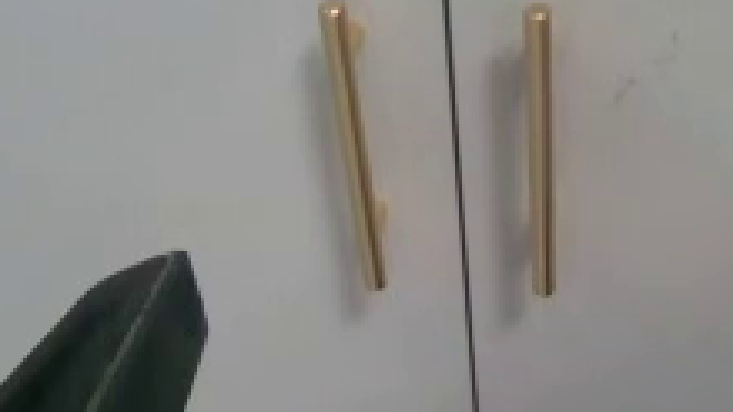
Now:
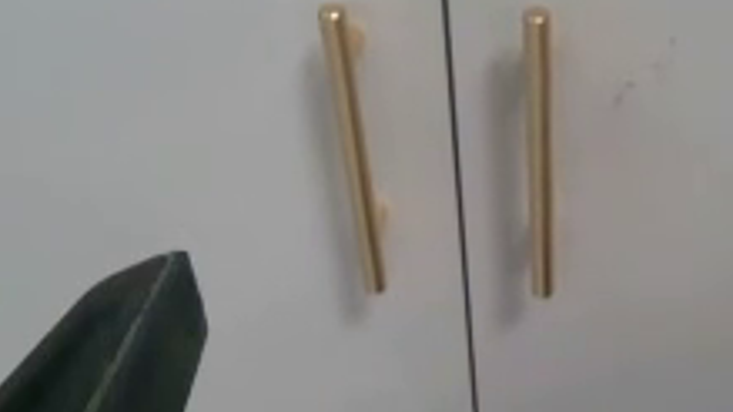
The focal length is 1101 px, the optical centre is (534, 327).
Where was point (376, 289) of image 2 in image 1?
[376, 287]
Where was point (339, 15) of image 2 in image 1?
[340, 11]
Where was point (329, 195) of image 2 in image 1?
[329, 193]
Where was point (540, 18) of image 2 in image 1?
[541, 14]
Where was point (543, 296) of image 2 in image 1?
[544, 294]
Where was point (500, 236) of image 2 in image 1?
[501, 234]
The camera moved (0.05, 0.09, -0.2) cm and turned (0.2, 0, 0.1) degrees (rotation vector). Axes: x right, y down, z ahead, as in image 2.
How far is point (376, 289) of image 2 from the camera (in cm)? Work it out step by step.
Match in image 1: (376, 287)
Lens distortion: small
Corrected for the turn = (376, 287) rotated by (-0.2, 0, -0.1) degrees = (376, 291)
Parallax in y = 291 - 289 = 2 px, too small to triangulate
Depth: about 50.5 cm
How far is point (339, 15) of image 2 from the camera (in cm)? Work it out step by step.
Match in image 1: (340, 11)
Lens distortion: small
Corrected for the turn = (340, 11) rotated by (-0.2, 0, -0.1) degrees = (340, 15)
Parallax in x = 340 - 339 = 1 px, too small to triangulate
Depth: about 40.7 cm
